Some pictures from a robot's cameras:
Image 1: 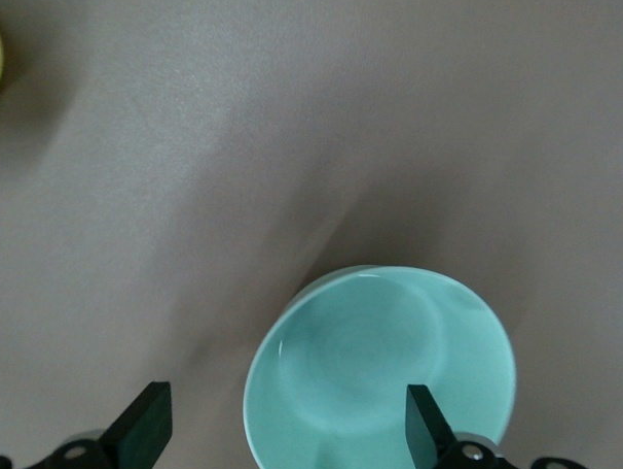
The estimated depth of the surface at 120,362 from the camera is 185 mm.
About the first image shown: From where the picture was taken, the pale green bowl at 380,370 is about 201 mm away.
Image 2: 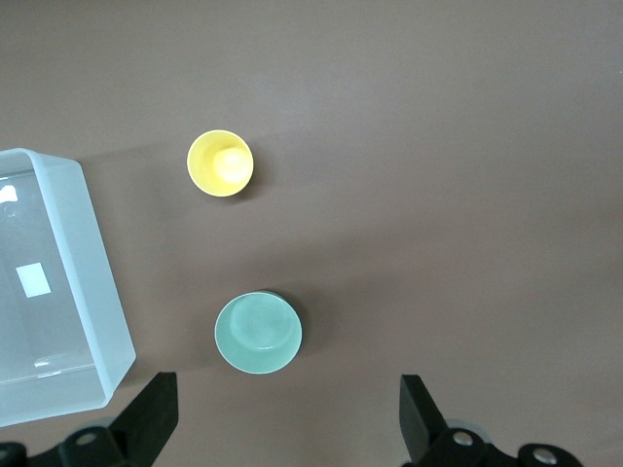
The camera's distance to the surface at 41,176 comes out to 418 mm.
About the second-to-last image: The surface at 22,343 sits 178 mm from the camera.
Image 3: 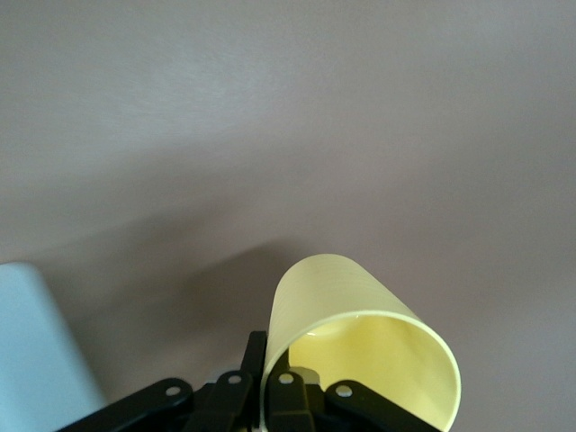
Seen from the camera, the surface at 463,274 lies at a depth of 334 mm.
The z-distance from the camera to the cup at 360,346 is 194 mm.
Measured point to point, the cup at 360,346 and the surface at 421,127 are 186 mm apart.
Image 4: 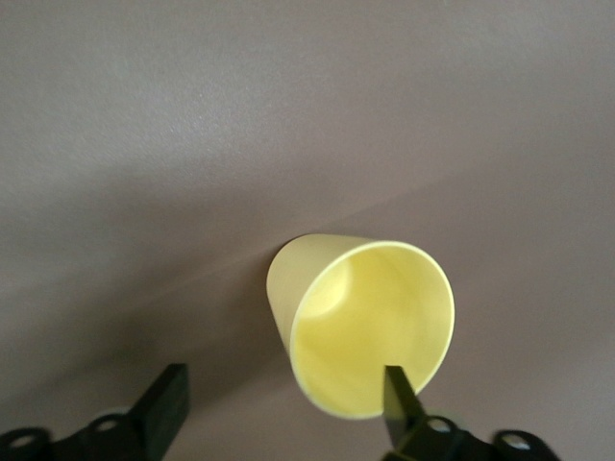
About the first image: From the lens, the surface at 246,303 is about 187 mm away.
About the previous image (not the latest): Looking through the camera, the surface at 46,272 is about 220 mm away.
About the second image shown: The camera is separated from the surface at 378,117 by 506 mm.
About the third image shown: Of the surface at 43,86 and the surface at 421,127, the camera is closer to the surface at 43,86.
